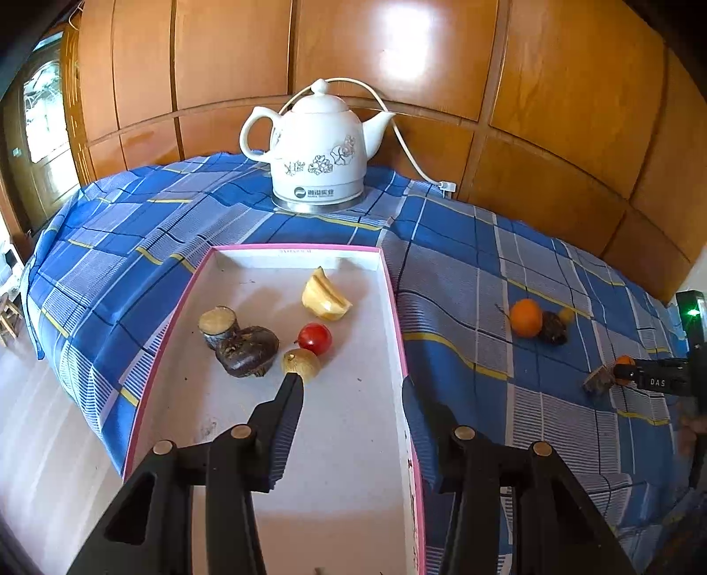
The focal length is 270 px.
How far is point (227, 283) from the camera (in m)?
0.27
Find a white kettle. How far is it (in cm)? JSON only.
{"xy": [317, 156], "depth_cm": 32.0}
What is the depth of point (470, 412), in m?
0.18
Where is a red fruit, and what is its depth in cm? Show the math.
Location: (315, 336)
Endpoints: (300, 330), (330, 345)
Size in pixels = √((330 − 300)² + (345 − 330)²) = 34 px
Physical size ≈ 2.6 cm
Distance from the camera = focal length × physical size / size in pixels = 270 × 2.6 / 34 = 20.6 cm
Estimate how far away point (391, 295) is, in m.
0.23
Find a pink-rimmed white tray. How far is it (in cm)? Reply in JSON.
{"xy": [344, 510], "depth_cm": 13.9}
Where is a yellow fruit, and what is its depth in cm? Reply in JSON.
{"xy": [526, 314], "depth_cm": 24.0}
